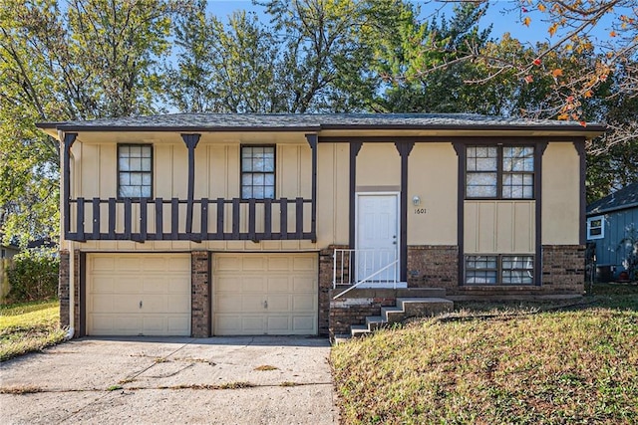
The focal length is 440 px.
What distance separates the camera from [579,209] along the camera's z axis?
32.3 feet

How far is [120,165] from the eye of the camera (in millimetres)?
10047

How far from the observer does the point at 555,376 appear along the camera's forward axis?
4.82 metres

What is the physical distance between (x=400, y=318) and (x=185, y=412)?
408cm

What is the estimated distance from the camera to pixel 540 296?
9625mm

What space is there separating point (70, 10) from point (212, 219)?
14019 mm

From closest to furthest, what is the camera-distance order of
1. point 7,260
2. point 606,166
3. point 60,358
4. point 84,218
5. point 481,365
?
point 481,365, point 60,358, point 84,218, point 7,260, point 606,166

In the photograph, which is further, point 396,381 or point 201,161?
point 201,161

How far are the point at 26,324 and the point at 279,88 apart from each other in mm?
14302

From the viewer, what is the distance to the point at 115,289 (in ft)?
33.4

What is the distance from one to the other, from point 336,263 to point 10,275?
13.9 m

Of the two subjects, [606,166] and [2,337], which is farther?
[606,166]

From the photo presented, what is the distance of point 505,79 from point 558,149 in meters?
10.7

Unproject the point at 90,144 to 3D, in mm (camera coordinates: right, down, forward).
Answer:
(-5144, -1524, 9984)

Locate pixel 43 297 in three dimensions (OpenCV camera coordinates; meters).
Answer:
(-10.76, 3.31, 17.33)

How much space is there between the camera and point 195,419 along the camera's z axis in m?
4.98

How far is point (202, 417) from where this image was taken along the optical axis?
502 cm

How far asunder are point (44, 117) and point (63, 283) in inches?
424

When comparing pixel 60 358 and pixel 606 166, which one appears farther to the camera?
pixel 606 166

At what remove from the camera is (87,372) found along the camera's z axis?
22.6 feet

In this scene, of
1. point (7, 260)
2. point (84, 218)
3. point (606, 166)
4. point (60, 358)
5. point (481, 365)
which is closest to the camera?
point (481, 365)

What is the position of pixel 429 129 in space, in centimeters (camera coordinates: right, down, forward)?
(236, -177, 952)

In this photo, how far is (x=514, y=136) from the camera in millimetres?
9805
